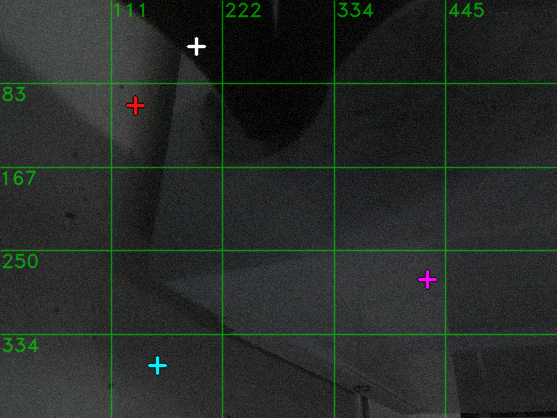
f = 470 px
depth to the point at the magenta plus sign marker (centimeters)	10.2
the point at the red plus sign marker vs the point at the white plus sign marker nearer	point at the white plus sign marker
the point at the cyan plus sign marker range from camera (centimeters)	13.8
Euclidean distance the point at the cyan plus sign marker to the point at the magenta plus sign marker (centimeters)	8.3
